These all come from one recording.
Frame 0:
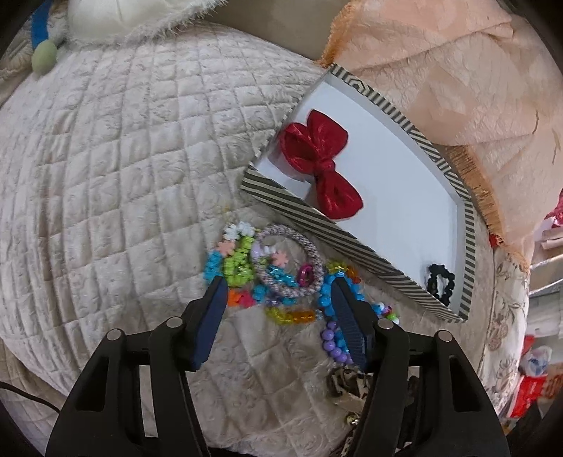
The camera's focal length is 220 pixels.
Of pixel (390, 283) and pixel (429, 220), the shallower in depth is pixel (390, 283).
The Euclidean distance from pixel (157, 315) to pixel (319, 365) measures 131 millimeters.
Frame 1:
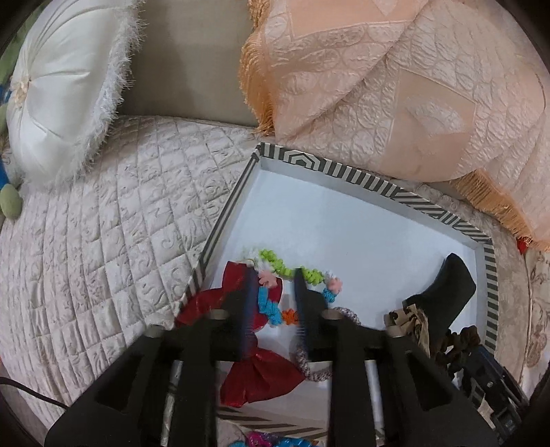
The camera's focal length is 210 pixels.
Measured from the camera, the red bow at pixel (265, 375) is 122 millimeters away.
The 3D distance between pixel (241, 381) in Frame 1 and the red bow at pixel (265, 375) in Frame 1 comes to 18 millimeters.
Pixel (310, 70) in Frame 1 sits 167 millimeters from the camera.
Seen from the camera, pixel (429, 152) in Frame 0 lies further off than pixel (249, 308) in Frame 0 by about 115 millimeters.
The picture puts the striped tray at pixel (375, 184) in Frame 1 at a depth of 192 millimeters.
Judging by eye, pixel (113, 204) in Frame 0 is 132 millimeters from the camera.
